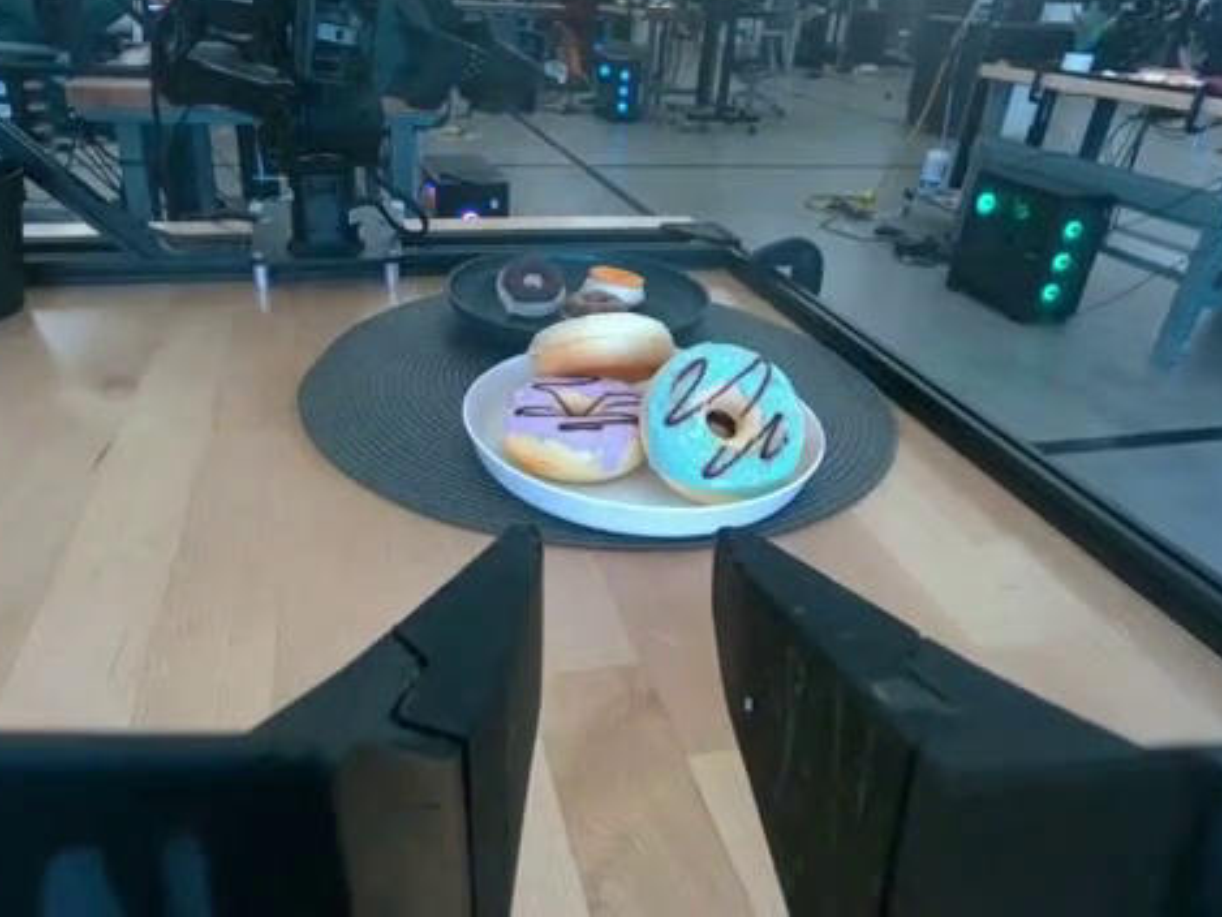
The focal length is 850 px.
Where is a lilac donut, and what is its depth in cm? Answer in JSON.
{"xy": [571, 423], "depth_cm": 43.0}
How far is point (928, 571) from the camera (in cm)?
38.9
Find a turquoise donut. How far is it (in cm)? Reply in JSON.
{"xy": [715, 373], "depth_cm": 42.0}
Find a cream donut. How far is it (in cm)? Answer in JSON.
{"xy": [600, 345], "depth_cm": 47.3}
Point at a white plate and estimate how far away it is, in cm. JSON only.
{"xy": [634, 509], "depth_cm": 38.5}
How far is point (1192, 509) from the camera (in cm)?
217.7
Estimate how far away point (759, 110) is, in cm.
500.0
